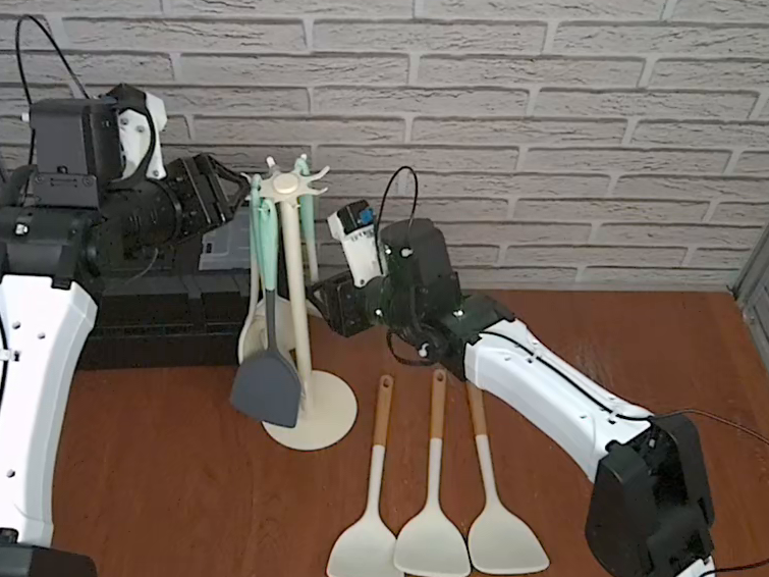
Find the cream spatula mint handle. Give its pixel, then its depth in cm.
(307, 206), 83.0 cm
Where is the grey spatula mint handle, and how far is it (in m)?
(267, 386), 0.916 m
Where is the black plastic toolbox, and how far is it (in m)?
(161, 320), 1.026 m
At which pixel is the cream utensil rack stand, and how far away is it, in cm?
(328, 413), 106.6 cm
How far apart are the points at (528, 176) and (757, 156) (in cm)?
33.1
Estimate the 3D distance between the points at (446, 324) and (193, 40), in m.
0.521
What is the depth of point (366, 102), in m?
1.016
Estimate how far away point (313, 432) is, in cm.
104.7
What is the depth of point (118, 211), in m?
0.616
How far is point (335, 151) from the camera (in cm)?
106.7
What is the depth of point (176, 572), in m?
0.924
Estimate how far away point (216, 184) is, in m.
0.668
